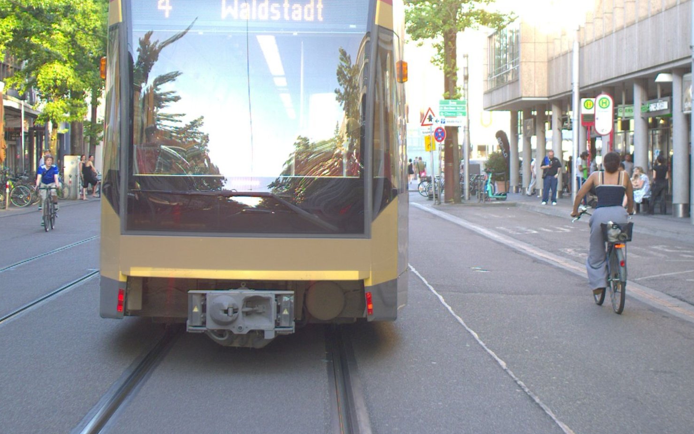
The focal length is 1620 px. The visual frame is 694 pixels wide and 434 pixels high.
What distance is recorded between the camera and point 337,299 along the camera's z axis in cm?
1216

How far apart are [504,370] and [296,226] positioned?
1.95 metres

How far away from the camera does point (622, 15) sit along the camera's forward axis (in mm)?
49999

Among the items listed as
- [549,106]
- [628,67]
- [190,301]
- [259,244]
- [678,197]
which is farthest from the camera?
[549,106]

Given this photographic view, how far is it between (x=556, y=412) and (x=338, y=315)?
2.51 meters

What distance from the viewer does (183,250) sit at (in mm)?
11407

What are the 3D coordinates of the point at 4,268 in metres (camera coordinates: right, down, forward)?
(-4.86, 0.72, 22.83)

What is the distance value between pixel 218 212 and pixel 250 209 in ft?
0.75

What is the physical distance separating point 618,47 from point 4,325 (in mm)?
37317

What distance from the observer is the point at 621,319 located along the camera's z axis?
16.6 metres

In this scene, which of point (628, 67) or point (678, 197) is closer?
point (678, 197)

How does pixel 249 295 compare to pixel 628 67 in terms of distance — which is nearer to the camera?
pixel 249 295

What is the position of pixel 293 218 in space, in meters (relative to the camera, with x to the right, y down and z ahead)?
(-0.38, 0.01, 11.55)

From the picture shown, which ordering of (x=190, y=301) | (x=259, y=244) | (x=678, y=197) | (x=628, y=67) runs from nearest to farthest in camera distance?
1. (x=259, y=244)
2. (x=190, y=301)
3. (x=678, y=197)
4. (x=628, y=67)

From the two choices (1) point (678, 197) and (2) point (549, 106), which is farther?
(2) point (549, 106)

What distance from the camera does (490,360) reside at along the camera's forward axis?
1275 centimetres

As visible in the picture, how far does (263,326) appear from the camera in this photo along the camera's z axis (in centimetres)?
1110

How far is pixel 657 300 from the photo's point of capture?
63.9 feet

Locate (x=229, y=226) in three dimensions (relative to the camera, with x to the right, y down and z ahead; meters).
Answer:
(-0.83, 0.07, 11.39)

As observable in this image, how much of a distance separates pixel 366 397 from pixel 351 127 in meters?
7.00

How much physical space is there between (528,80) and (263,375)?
5445cm

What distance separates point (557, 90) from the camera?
6218 centimetres

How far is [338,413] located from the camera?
9.81 metres
